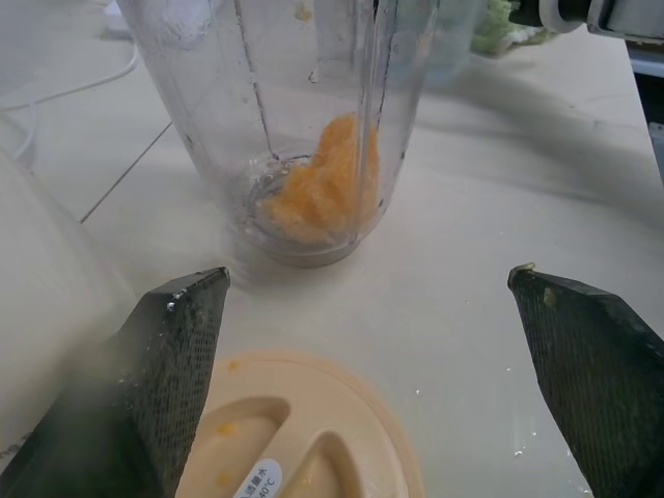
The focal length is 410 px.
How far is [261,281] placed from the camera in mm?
241

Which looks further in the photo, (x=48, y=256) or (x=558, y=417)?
(x=48, y=256)

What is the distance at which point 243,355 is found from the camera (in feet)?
0.64

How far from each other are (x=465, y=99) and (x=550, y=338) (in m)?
0.32

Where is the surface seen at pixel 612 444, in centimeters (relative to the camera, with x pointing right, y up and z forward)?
(4.5, -3.1, 6.5)

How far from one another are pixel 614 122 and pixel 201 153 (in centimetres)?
34.0

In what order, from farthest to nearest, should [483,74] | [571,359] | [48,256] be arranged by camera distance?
[483,74] → [48,256] → [571,359]

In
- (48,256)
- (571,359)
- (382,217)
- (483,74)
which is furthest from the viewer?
(483,74)

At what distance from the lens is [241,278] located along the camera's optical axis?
242 mm

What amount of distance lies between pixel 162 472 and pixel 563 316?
0.08 meters

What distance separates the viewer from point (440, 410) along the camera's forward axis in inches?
7.41

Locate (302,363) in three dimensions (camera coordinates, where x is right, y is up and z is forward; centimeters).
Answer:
(-1.3, -5.3, 19.1)

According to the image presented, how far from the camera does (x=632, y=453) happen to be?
0.06 m

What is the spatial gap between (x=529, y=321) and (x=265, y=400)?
12.5 centimetres

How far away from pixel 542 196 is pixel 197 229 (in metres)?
0.23

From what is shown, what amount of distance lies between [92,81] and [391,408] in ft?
1.30

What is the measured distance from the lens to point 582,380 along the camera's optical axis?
72 mm

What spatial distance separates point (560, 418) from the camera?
3.10 inches

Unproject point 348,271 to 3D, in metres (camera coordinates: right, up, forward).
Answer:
(0.010, -0.012, 0.243)

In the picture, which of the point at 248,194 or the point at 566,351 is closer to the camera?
the point at 566,351

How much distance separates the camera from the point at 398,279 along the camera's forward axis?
9.38 inches

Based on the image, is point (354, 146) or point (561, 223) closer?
point (354, 146)

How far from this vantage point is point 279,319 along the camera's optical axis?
224 millimetres
